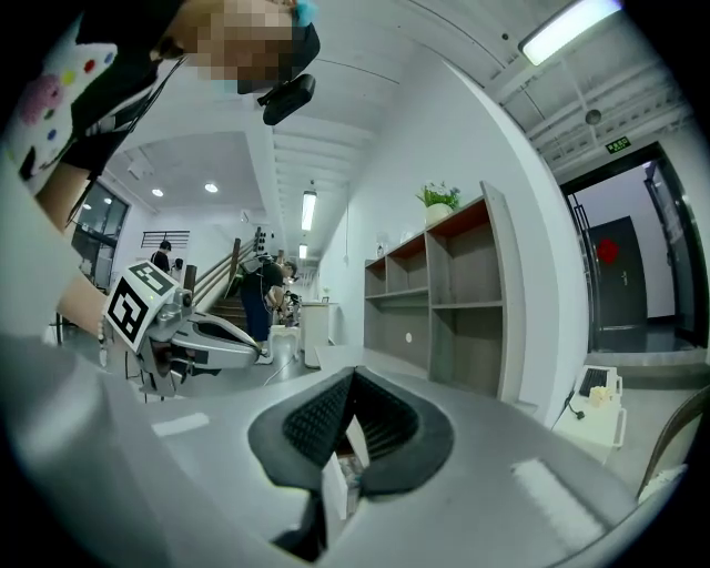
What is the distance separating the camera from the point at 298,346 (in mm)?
2262

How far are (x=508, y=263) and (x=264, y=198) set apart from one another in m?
3.340

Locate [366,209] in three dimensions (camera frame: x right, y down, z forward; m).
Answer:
(0.130, -0.747, 1.639)

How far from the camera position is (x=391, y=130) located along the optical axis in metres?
1.158

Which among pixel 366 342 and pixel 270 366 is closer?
pixel 366 342

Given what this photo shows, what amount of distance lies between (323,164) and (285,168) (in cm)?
59.9

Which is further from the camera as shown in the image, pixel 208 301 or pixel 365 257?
pixel 208 301

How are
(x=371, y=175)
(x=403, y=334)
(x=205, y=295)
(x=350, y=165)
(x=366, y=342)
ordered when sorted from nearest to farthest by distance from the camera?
(x=403, y=334), (x=366, y=342), (x=371, y=175), (x=350, y=165), (x=205, y=295)

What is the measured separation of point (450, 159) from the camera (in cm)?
60.3

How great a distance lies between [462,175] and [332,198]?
2.781 meters

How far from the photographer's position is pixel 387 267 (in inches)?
35.16

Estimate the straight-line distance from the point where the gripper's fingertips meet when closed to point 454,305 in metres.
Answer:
0.467

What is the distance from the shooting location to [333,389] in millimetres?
83

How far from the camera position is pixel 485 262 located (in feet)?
1.577

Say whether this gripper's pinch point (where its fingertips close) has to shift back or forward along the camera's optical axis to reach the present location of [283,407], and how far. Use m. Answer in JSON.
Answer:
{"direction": "back", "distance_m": 0.049}

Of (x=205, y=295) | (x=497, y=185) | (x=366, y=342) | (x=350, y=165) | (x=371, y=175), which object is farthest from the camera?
(x=205, y=295)

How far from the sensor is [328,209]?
3.268m

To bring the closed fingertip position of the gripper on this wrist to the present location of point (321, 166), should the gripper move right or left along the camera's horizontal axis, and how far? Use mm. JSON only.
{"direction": "left", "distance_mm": 492}

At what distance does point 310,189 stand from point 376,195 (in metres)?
1.855

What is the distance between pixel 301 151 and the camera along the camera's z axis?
6.276ft

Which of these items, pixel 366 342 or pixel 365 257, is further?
pixel 365 257

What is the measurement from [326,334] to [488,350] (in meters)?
1.836

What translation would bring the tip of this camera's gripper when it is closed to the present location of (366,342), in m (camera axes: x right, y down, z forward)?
(0.096, 0.376, 1.029)

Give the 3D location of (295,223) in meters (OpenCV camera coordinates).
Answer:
(-1.425, -1.418, 3.841)

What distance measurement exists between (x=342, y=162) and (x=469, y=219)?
2.335 meters

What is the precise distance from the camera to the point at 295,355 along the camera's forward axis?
2132 millimetres

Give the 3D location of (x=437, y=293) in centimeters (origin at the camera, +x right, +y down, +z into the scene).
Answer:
(30.2, 4.3, 56.6)
